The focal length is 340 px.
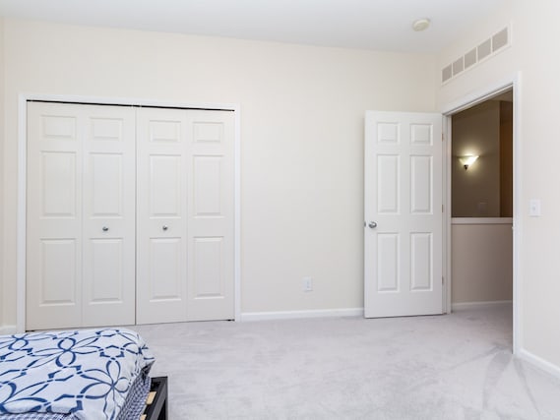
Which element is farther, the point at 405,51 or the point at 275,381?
the point at 405,51

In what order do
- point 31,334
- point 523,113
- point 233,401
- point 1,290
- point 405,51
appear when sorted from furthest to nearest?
point 405,51 → point 1,290 → point 523,113 → point 233,401 → point 31,334

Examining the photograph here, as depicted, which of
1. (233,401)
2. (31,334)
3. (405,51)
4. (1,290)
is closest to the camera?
(31,334)

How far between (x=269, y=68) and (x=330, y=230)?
1.69 metres

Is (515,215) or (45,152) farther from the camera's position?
(45,152)

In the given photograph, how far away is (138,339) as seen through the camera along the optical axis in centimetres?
152

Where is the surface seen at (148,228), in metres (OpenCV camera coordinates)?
(-1.21, 0.17, 3.17)

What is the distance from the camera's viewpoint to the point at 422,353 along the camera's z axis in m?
2.46

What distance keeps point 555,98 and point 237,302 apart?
2888 millimetres

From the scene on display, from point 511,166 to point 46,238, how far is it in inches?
243

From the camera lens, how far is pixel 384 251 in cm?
333

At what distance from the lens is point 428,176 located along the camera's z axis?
3.38 m

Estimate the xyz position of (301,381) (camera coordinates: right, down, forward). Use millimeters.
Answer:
(130, 1027, 2065)

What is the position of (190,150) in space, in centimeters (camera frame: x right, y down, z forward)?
(-84, -56, 324)

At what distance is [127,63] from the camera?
3124 mm

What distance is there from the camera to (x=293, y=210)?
11.0 feet

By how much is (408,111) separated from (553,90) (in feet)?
4.80

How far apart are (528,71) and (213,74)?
2.54m

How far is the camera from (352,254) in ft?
11.3

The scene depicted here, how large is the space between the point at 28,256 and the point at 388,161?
336 centimetres

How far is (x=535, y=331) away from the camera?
7.55 feet

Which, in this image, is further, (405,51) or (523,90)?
(405,51)

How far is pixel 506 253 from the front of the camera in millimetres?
3735
